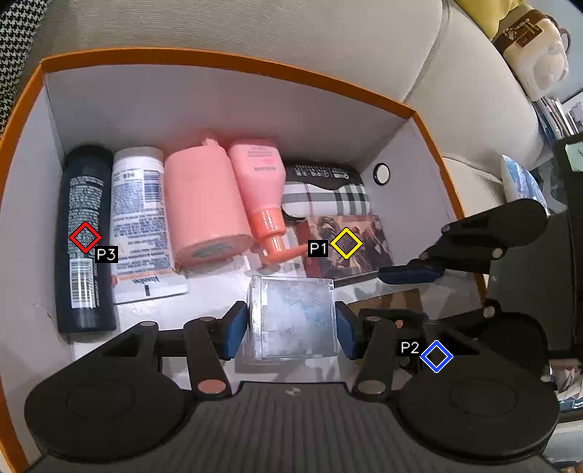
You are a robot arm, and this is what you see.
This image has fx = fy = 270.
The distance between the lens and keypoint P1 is 0.23 m.
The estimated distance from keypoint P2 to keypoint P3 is 0.18 m.
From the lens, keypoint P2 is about 0.07 m away.
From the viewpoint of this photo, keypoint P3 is 0.13 m away.
